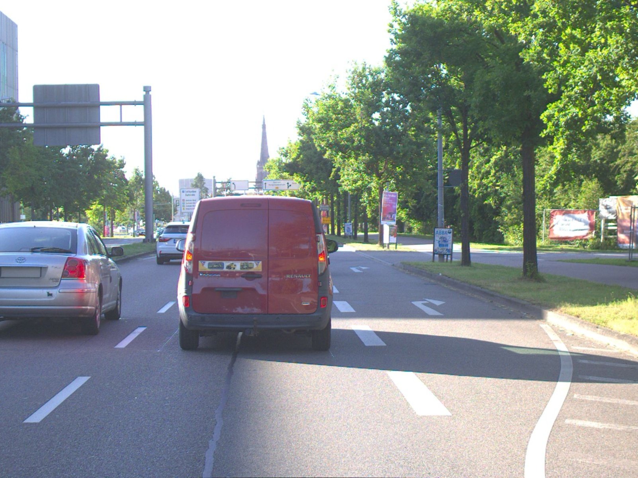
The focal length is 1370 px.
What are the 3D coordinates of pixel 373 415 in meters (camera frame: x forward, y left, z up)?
(10.63, -0.42, -1.36)

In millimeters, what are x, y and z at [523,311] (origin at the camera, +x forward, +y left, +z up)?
(22503, -3360, -1181)

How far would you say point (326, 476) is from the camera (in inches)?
317

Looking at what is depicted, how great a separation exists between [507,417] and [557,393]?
5.30ft

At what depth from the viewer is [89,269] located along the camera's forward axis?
53.5ft

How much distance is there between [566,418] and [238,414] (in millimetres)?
2521

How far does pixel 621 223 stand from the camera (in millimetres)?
66822

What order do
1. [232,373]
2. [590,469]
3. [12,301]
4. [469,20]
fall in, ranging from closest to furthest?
[590,469], [232,373], [12,301], [469,20]

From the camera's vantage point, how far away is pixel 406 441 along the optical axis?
938cm

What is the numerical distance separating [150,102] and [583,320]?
163 feet

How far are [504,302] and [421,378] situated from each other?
12253mm

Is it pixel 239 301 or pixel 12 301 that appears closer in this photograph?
pixel 239 301

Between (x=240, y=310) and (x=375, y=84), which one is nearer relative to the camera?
(x=240, y=310)

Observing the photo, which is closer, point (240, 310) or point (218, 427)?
point (218, 427)

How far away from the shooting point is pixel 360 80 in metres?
69.2

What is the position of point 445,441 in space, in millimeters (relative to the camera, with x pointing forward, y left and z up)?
(9386, -864, -1383)

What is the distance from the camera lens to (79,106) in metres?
66.9

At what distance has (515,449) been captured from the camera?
901 cm

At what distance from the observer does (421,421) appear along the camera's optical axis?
10.3 m

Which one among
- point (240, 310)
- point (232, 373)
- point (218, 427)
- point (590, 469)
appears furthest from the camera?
point (240, 310)

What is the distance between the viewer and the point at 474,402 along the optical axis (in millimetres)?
11394

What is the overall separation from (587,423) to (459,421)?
0.95 m

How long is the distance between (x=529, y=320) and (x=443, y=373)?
7.48m
